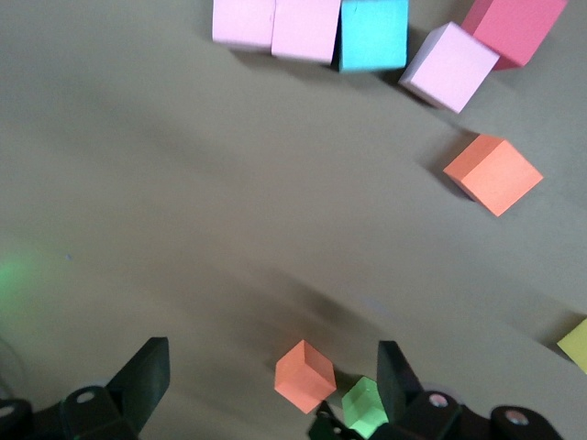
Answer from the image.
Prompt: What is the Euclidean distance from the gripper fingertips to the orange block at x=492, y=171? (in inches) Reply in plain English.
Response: Straight-line range from the fingertips to the orange block at x=492, y=171: 12.8 in.

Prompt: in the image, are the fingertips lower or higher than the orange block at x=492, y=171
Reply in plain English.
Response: In the image, the fingertips appear lower than the orange block at x=492, y=171.

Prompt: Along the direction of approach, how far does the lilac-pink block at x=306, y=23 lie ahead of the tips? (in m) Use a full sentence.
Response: The fingertips would draw level with the lilac-pink block at x=306, y=23 after a forward move of 0.191 m.

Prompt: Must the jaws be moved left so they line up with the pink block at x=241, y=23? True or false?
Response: True.

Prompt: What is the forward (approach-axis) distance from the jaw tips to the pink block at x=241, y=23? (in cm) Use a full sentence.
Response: Counting only the direction the gripper points, the pink block at x=241, y=23 is ahead of the jaw tips by 19.7 cm.

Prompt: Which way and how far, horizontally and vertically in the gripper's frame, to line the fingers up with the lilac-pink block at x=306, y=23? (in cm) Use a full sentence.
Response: The gripper should go 2.0 cm to the right and 23.6 cm up.

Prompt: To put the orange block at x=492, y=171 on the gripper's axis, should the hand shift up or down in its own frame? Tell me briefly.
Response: Move the gripper up.

